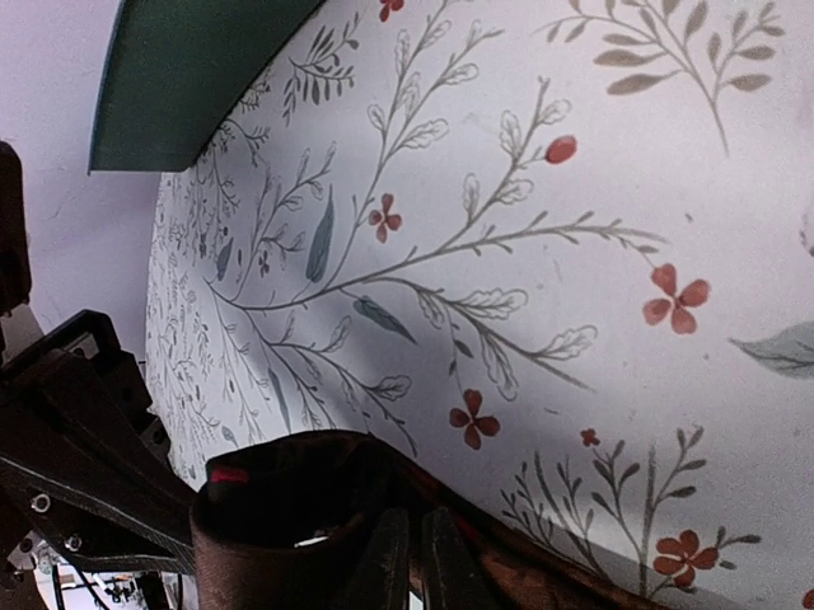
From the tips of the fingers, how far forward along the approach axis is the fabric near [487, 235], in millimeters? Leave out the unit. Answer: 33
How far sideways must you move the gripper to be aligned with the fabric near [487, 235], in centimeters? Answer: right: 1.7
